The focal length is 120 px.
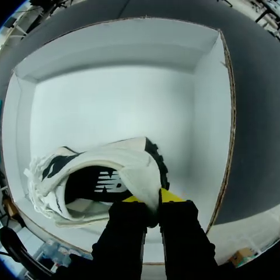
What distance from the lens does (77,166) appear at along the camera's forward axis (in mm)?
111

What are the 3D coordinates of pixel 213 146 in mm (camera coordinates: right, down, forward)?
(77, 7, 112)

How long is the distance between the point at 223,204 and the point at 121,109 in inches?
10.65

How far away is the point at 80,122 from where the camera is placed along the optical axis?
7.90 inches

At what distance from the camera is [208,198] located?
0.11 metres

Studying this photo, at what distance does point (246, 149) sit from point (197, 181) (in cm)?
13.6

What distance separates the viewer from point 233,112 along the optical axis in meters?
0.08

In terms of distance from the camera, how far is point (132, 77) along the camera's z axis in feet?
0.62

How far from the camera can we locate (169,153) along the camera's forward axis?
0.614 feet

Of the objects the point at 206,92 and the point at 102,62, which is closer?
the point at 206,92

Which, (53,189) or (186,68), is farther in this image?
(186,68)

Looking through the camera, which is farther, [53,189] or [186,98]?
[186,98]

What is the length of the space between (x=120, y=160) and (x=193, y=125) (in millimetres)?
132

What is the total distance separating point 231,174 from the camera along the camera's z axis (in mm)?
180

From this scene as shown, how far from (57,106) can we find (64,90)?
0.116 ft

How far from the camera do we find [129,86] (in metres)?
0.19

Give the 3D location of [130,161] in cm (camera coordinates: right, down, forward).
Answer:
(-0.8, 1.9, 11.0)
